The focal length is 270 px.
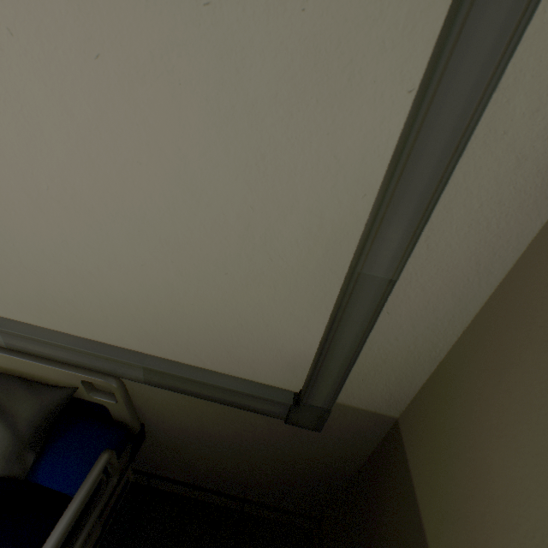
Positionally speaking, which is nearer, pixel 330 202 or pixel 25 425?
pixel 330 202

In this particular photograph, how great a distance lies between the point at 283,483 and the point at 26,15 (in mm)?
1682

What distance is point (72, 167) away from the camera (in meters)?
0.63

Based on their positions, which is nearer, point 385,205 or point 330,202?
point 385,205

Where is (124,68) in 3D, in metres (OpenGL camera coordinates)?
(-0.28, 0.39, -0.52)

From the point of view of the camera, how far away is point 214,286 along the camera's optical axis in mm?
742

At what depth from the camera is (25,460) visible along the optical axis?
88 centimetres

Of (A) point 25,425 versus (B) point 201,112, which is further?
(A) point 25,425

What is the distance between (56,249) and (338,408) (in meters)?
0.99

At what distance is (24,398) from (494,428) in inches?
52.5

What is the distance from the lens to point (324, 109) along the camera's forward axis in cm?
50

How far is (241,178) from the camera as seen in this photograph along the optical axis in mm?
585

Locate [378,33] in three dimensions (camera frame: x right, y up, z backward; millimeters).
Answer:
(168, 384, -438)

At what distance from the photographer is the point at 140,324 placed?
2.82 ft

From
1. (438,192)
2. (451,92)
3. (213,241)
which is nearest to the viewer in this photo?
(451,92)

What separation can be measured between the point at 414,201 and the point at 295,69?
32cm

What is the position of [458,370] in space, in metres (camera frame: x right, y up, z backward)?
(0.46, -0.24, -0.68)

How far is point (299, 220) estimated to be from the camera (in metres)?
0.61

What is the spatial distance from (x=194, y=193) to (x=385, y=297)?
493 mm

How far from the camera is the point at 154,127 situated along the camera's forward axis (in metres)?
0.56

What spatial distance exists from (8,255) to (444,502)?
130 centimetres

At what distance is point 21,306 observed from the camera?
90 cm

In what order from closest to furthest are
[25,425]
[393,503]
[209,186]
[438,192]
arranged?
[438,192] < [209,186] < [393,503] < [25,425]
